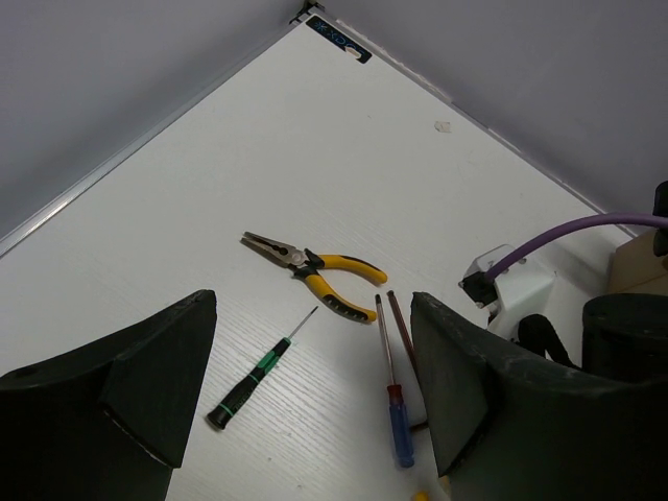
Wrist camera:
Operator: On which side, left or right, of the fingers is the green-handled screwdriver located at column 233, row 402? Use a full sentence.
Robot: Horizontally, the green-handled screwdriver located at column 233, row 402 is offset from the gripper to the left.
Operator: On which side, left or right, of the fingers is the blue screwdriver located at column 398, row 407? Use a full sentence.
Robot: Horizontally, the blue screwdriver located at column 398, row 407 is offset from the gripper to the right.
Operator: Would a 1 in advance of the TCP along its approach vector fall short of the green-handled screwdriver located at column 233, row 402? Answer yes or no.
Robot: Yes
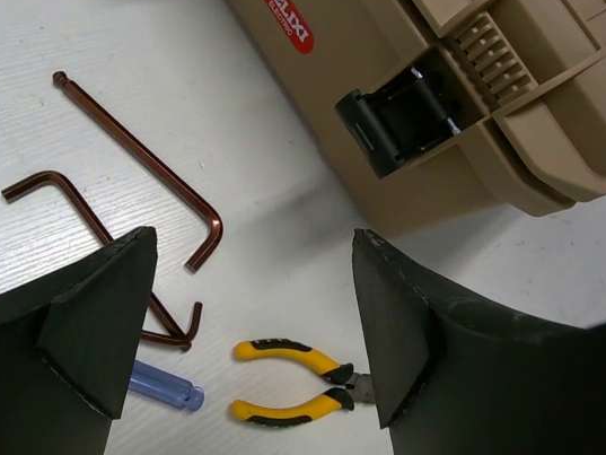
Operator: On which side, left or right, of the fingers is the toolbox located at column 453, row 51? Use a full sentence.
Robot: Horizontally, the toolbox located at column 453, row 51 is offset from the gripper to the right.
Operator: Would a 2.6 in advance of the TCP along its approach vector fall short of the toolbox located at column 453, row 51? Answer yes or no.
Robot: Yes
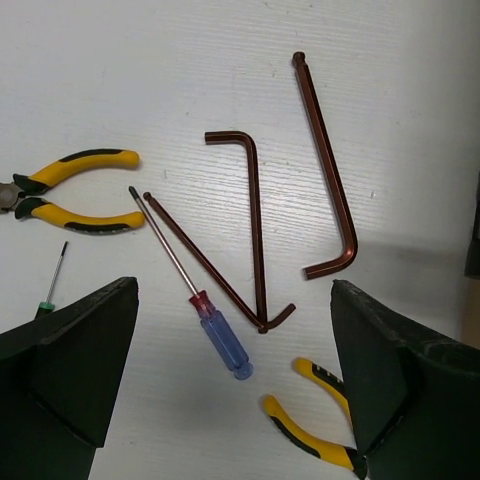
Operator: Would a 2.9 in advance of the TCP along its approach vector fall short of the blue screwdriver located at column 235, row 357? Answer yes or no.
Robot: No
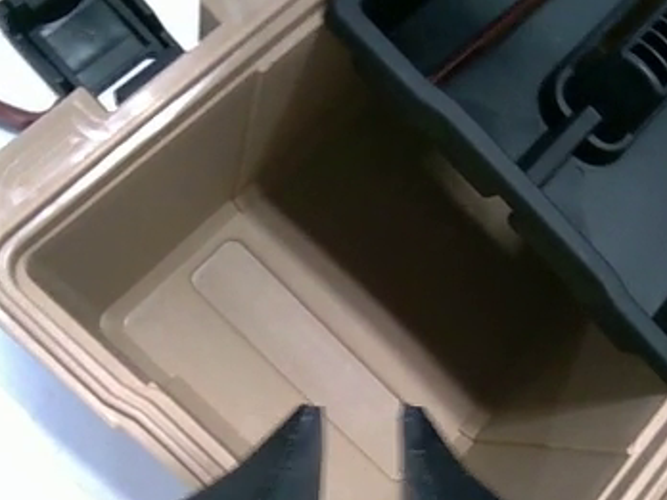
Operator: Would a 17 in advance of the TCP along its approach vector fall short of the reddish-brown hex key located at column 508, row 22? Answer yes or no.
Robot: No
